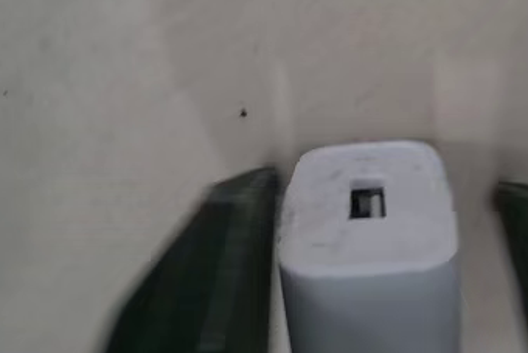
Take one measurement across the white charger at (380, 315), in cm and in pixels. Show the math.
Physical size ≈ 2.3 cm
Edge pixels: (288, 319), (459, 313)
Size in the image = √((459 − 288)² + (319 − 313)²) = 171 px
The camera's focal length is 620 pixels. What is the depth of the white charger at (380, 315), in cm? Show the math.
Distance from the camera = focal length × physical size ÷ size in the image = 620 × 2.3 ÷ 171 = 8.3 cm
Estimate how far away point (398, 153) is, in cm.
9.9
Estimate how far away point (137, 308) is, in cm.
6.8
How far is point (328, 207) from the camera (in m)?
0.09
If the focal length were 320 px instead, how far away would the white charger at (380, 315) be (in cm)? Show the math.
Distance from the camera = focal length × physical size ÷ size in the image = 320 × 2.3 ÷ 171 = 4.3 cm
